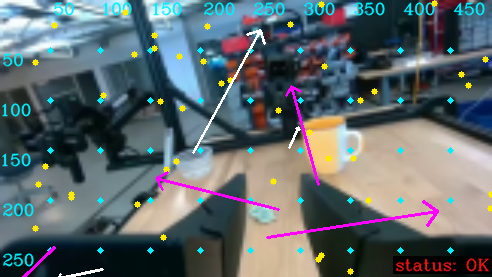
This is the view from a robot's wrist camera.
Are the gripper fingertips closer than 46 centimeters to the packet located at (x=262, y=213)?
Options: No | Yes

Yes

